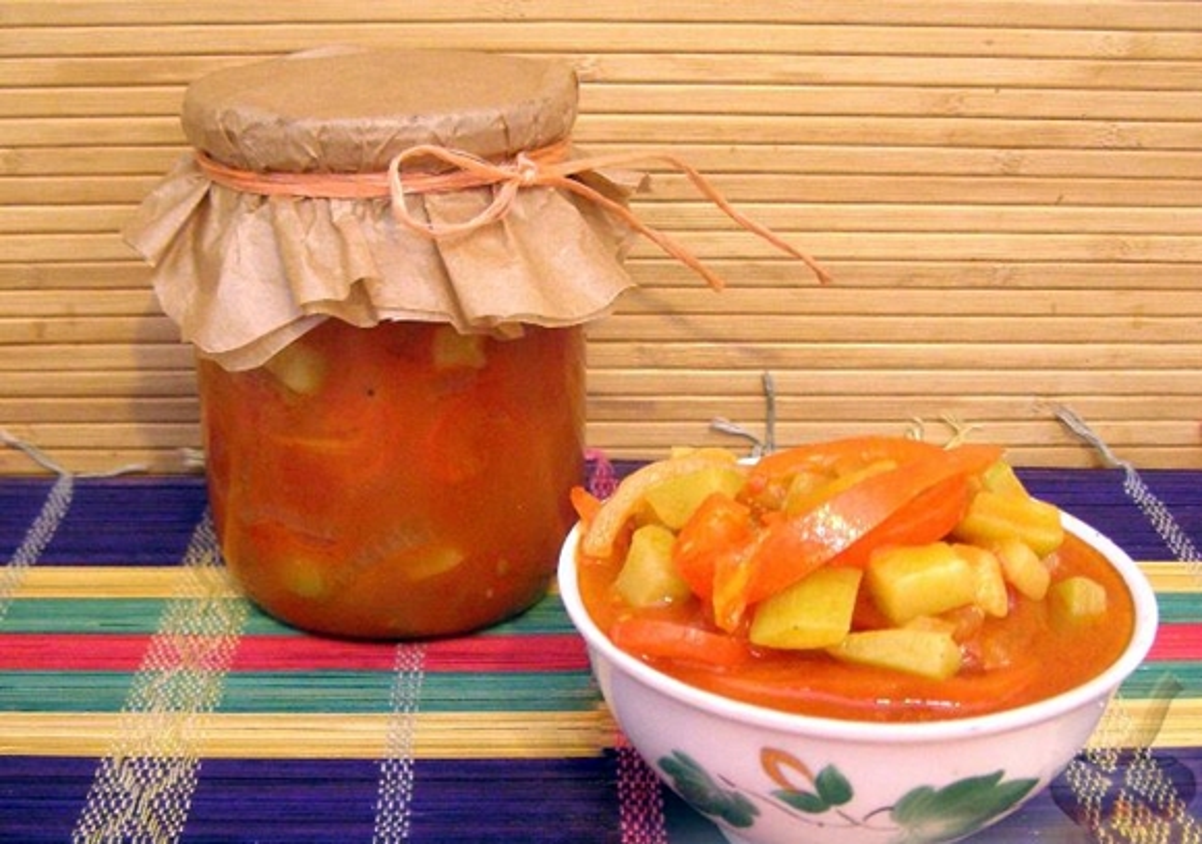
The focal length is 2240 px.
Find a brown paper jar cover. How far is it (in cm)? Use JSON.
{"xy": [361, 243], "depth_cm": 55.0}
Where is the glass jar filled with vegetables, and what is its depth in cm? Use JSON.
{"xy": [394, 322], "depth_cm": 57.0}
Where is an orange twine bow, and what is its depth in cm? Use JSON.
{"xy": [490, 173], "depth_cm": 56.0}
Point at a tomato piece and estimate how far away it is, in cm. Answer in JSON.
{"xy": [842, 525], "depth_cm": 48.9}
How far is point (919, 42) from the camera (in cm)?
67.4
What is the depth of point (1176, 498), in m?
0.705
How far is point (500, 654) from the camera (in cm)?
61.3
